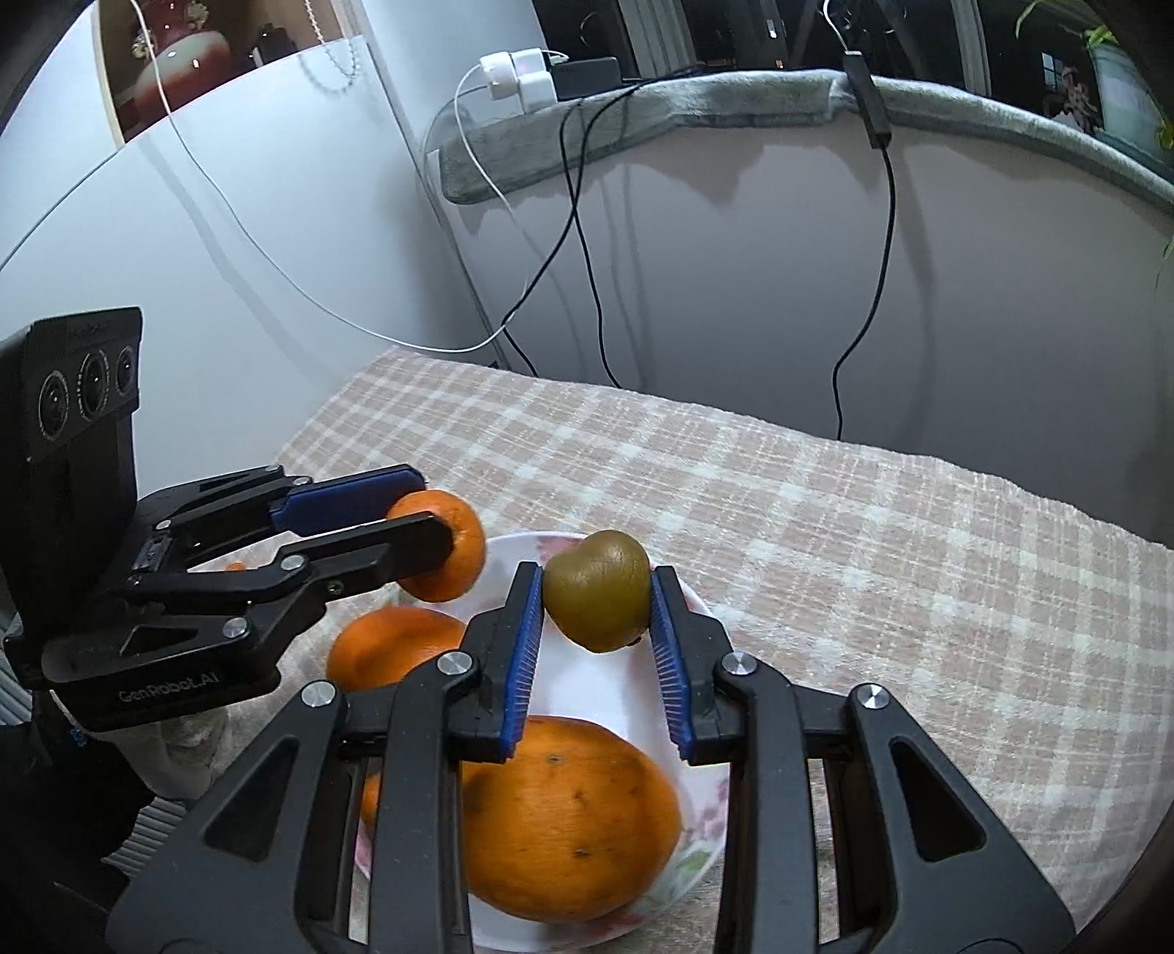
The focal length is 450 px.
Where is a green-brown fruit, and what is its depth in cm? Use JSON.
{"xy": [596, 588], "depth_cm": 10.9}
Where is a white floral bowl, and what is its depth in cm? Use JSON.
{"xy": [613, 690], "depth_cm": 16.6}
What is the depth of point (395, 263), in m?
0.467
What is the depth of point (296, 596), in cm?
9.1
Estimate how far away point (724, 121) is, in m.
0.241
